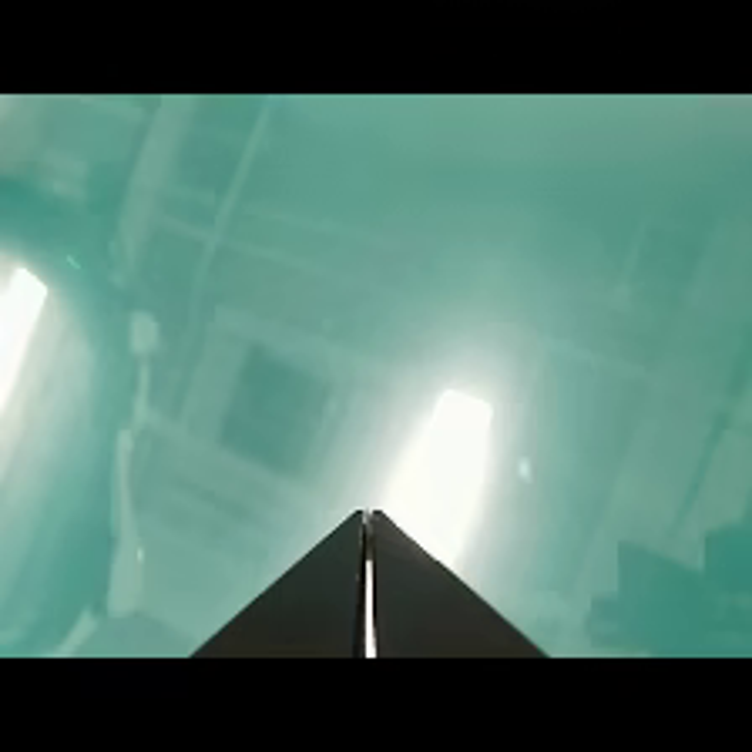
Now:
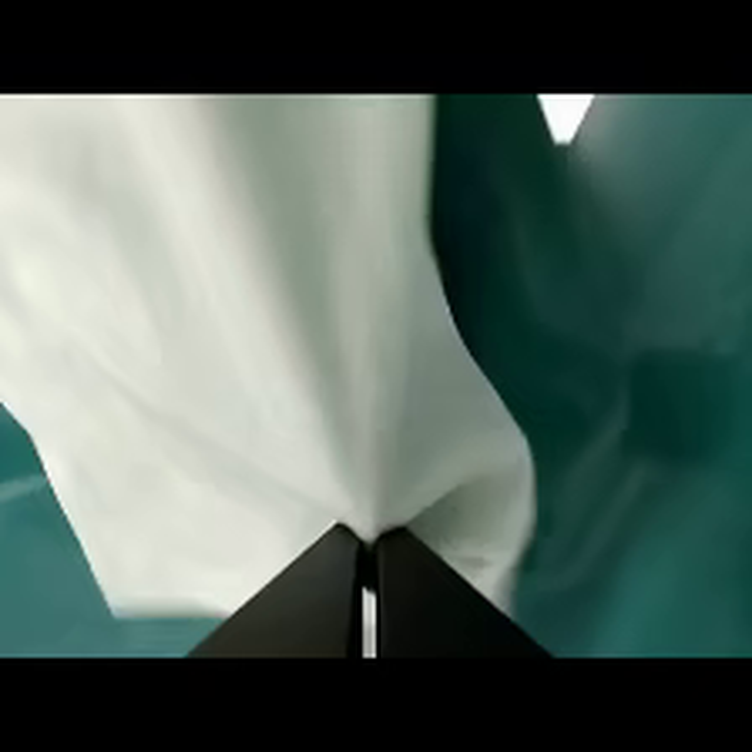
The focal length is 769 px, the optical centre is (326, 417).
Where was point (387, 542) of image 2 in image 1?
on the gripper
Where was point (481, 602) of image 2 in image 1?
on the gripper
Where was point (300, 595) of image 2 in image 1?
on the gripper
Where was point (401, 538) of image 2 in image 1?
on the gripper
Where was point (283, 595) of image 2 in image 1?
on the gripper
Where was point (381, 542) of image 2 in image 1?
on the gripper
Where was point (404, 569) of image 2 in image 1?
on the gripper
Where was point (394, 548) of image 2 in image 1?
on the gripper
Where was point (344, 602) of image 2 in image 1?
on the gripper
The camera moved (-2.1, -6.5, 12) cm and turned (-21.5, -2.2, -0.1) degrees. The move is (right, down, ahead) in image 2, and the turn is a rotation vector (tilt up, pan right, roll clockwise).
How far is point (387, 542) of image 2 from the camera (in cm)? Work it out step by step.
In image 1: it moves with the camera, so can't triangulate
Depth by eye: about 14.9 cm
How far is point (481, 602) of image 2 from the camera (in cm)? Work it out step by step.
In image 1: it moves with the camera, so can't triangulate
Depth by eye: about 12.2 cm
